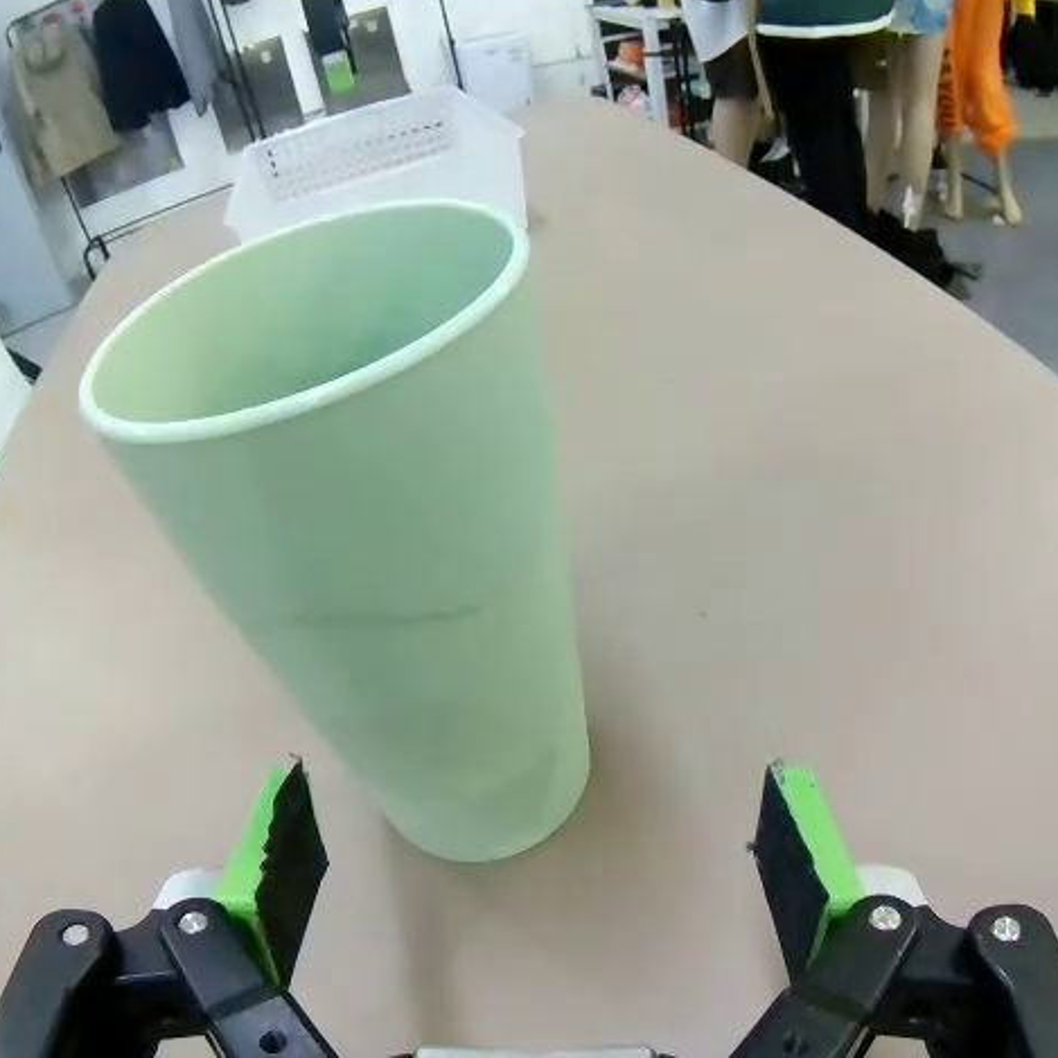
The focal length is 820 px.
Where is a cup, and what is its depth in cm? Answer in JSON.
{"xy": [373, 517], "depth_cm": 12.5}
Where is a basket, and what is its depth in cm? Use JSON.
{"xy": [373, 145], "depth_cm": 72.0}
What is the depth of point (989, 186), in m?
2.568
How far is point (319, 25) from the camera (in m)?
0.591
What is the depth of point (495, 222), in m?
0.147
